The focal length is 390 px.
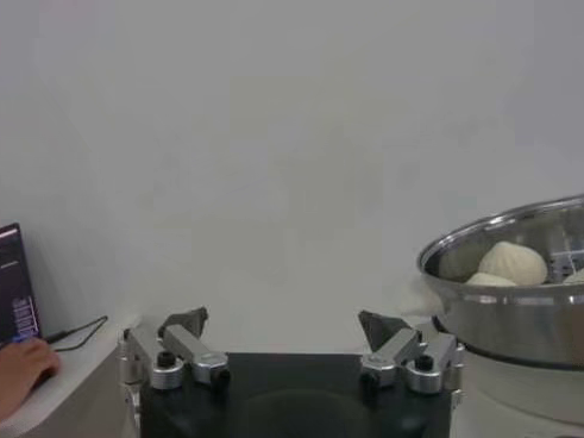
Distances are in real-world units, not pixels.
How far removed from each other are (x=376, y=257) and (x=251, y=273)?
9.53 inches

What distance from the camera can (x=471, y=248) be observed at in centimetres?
54.2

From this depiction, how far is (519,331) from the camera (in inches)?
13.48

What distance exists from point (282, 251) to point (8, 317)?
543 millimetres

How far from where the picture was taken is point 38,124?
0.748m

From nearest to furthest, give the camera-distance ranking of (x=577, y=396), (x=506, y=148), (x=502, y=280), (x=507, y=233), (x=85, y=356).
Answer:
(x=577, y=396) → (x=502, y=280) → (x=507, y=233) → (x=85, y=356) → (x=506, y=148)

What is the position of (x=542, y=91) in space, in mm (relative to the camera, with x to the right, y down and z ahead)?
(435, -222, 701)

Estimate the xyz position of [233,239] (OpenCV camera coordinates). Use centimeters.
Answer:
(-11.5, 4.1, 76.0)

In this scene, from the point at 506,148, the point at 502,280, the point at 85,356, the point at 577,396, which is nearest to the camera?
the point at 577,396

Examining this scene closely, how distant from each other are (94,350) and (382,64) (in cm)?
70.7

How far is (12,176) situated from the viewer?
0.761m

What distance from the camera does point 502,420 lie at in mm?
409

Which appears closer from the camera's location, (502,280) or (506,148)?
(502,280)

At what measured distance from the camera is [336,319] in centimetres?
77.0

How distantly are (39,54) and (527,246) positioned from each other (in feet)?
2.979

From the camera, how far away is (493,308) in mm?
355

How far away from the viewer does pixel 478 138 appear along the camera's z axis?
719 millimetres

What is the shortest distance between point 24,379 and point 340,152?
1.991 feet

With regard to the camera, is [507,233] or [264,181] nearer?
[507,233]

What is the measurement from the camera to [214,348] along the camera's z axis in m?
0.785

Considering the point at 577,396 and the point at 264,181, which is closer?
the point at 577,396

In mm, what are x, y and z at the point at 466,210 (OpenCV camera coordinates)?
(320, -16, 737)

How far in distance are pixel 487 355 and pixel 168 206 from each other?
59.2cm
